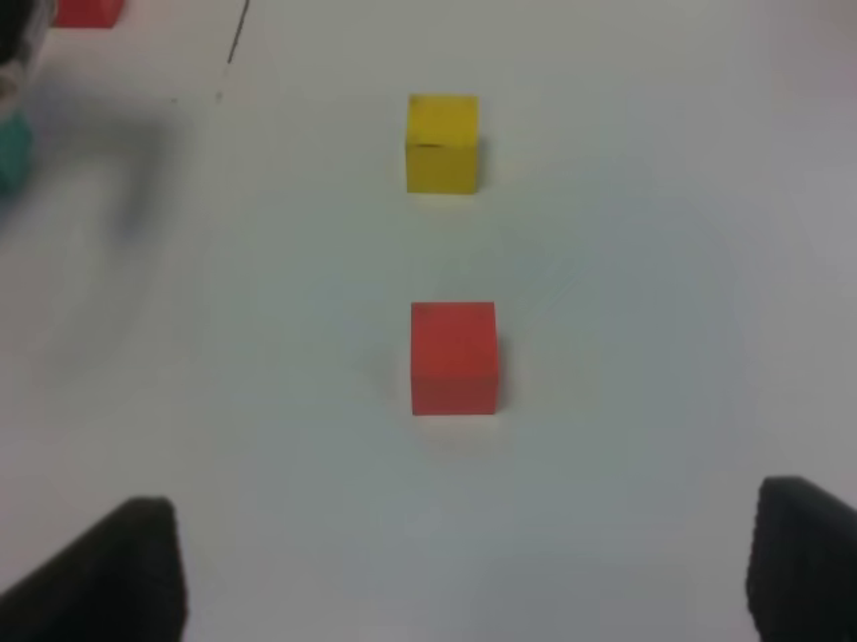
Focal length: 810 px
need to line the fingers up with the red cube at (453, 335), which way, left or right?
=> right
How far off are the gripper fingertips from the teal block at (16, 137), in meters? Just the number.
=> 0.443
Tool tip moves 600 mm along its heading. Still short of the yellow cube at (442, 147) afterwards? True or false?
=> False
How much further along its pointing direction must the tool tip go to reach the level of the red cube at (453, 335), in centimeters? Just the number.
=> 24.3
